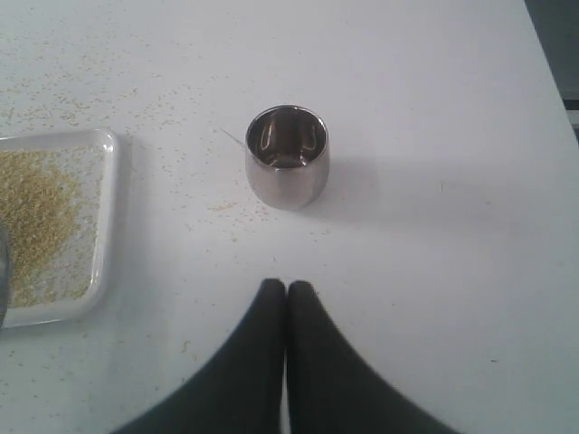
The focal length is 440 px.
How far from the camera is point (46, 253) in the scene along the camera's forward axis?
40.0cm

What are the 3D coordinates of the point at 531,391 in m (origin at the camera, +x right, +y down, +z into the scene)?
(0.179, 0.142, 0.331)

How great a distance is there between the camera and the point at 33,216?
41.8cm

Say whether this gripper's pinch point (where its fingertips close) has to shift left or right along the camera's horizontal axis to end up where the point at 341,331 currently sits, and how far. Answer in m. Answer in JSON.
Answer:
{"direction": "right", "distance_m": 0.043}

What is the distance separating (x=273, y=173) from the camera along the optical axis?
0.35 meters

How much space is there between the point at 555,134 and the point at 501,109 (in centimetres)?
5.6

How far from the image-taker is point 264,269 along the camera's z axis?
1.269 ft

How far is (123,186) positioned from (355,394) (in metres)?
0.41

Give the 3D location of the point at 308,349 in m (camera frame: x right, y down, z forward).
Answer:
(0.004, 0.028, 0.083)

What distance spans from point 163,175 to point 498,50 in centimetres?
40.0

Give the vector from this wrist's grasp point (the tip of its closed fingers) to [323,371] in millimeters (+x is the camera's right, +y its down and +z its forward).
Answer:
(6, -3, -45)

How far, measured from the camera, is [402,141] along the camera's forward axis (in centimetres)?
45.2

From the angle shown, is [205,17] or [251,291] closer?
[251,291]

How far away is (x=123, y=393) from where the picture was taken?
0.34 metres

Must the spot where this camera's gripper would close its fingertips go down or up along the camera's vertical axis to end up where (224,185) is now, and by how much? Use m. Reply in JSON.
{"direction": "up", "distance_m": 0.045}

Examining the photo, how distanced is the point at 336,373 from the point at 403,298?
31.2cm

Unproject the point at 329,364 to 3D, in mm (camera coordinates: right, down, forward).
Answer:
(7, 29, 78)

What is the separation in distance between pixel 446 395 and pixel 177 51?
0.45m

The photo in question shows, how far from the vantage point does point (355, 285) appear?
1.236ft

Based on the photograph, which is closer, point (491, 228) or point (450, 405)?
point (450, 405)

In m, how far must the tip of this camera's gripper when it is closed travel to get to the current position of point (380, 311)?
0.26

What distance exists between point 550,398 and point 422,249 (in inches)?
5.55

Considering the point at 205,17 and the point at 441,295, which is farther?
the point at 205,17

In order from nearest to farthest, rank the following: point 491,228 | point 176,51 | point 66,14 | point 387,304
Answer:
point 387,304 < point 491,228 < point 176,51 < point 66,14

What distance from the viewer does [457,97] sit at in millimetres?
480

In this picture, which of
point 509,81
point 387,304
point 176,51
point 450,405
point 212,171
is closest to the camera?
point 450,405

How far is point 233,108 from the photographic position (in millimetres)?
484
